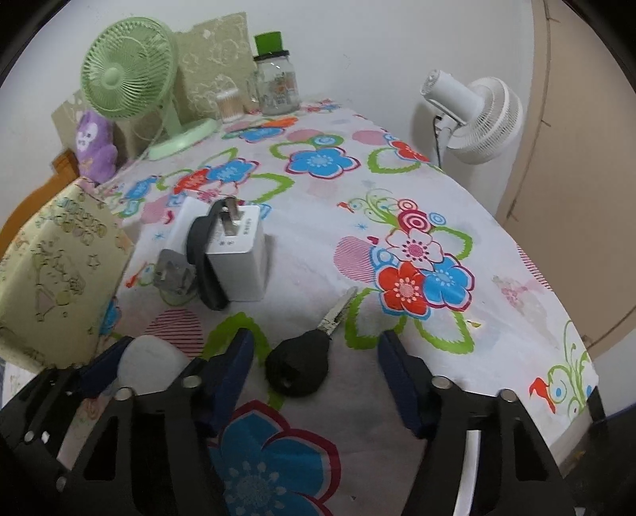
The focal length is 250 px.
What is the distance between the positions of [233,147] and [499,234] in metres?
0.359

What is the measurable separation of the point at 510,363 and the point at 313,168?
9.71 inches

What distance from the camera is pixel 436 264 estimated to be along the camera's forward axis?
149 mm

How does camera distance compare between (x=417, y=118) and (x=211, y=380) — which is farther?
(x=417, y=118)

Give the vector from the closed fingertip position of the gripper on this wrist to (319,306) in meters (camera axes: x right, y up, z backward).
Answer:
(0.001, 0.016, -0.012)

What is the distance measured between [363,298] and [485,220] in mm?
139

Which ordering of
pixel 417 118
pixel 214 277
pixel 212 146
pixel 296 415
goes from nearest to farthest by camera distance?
pixel 296 415
pixel 214 277
pixel 212 146
pixel 417 118

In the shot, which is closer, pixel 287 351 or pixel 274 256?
pixel 287 351

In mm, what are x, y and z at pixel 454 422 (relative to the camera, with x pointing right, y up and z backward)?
(40, -44, -52)

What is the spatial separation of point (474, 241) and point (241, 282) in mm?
168

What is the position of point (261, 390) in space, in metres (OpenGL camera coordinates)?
(-0.028, -0.061, -0.112)

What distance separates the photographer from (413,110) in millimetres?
585

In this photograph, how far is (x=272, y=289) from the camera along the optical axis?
152 mm

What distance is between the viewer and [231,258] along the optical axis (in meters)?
0.118

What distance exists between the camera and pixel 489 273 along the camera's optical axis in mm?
139

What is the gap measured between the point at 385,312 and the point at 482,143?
559 mm

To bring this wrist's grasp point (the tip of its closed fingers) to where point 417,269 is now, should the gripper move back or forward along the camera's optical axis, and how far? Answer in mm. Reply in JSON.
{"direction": "forward", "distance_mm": 19}

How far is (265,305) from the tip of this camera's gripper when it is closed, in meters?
0.039

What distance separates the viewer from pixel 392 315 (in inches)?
5.17

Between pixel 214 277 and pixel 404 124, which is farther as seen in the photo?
pixel 404 124

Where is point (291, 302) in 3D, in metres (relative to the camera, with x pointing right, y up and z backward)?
(-0.014, -0.018, -0.145)

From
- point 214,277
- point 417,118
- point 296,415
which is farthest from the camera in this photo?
point 417,118

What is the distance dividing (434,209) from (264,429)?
0.200 meters

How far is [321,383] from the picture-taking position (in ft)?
0.366

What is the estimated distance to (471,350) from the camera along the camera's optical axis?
0.110m

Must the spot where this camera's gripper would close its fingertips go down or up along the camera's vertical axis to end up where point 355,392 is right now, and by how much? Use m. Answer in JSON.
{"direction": "down", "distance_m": 0.022}

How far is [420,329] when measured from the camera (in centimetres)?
12.3
